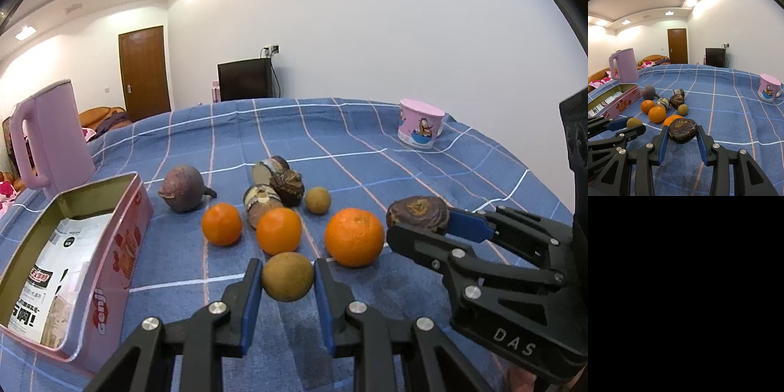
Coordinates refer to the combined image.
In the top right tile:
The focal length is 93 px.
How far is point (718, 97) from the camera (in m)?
0.28
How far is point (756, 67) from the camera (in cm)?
82.6
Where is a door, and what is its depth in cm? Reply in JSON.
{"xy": [677, 46], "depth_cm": 375.1}
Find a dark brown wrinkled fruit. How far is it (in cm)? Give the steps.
Location: (683, 130)
Opposite edges: (668, 129), (697, 133)
Apparent size = sqrt((697 - 668)^2 + (133 - 129)^2) = 29 px
Physical size: about 3.4 cm
Depth = focal length * physical size / apparent size = 93 * 3.4 / 29 = 10.9 cm
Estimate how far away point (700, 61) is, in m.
2.86
